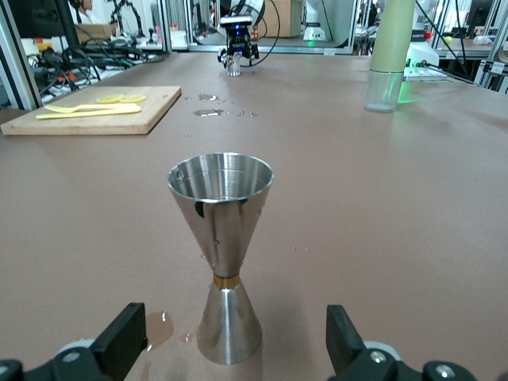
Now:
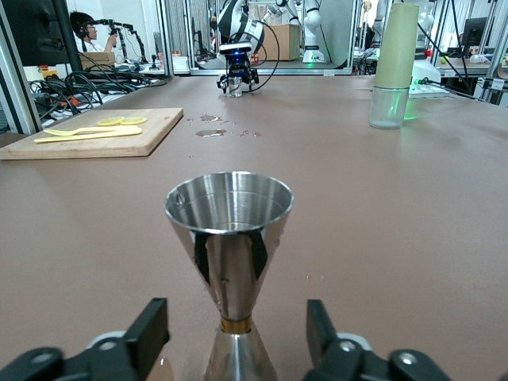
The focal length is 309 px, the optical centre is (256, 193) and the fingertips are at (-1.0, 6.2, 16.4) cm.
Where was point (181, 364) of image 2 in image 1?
[179, 317]
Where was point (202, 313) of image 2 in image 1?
[198, 276]
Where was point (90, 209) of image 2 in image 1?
[93, 183]
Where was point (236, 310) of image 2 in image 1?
[226, 268]
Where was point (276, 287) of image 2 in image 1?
[265, 256]
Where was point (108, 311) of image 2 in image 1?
[115, 274]
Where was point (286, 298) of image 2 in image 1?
[273, 266]
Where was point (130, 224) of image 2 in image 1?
[132, 198]
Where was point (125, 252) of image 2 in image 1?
[128, 223]
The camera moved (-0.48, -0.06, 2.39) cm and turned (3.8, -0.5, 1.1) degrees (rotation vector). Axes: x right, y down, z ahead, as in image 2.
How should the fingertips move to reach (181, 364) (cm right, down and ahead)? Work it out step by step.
Match in image 1: (179, 317)
Lens distortion: small
With the camera's turn undone = (179, 317) rotated by (-3.8, 0.5, -1.1) degrees = (182, 343)
Disparity in y = 343 - 364 = -21 px
Pixels from centre = 343 - 193 = 150 px
Depth = (focal length * move down - pixels from centre * move ahead) / disparity = (309 * (-0.06) - 150 * 2.39) / (-21) = (-18.54 - 358.5) / (-21) = -377.04 / (-21) = 18.0 cm
Right of the camera = (x - centre x) * depth / focal length = (181 - 256) * 18.0 / 309 = -4.4 cm
Down from the camera = (y - centre y) * depth / focal length = (364 - 193) * 18.0 / 309 = 10.0 cm
From the fingertips = (right, down, depth) - fingertips = (-4.4, 10.0, 18.0) - (-1.0, 6.2, 16.4) = (-3.4, 3.8, 1.6) cm
If I closed now, would that point be between the fingertips? no
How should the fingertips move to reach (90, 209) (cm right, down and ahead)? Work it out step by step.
Match in image 1: (93, 183)
Lens distortion: small
With the camera's turn undone = (93, 183) rotated by (-3.8, 0.5, -1.1) degrees = (96, 207)
Disparity in x = 96 - 90 = 6 px, too small to triangulate
Estimated depth: about 34.3 cm
Right of the camera: about -18.7 cm
Down from the camera: about 1.7 cm
From the fingertips = (right, down, depth) - fingertips = (-18.7, 1.7, 34.3) - (-1.0, 6.2, 16.4) = (-17.7, -4.5, 17.9) cm
If I closed now, would that point be between the fingertips? no
